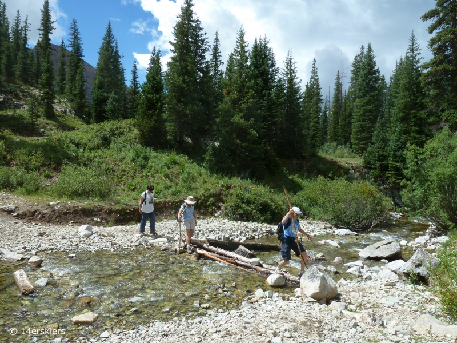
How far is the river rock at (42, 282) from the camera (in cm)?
738.7
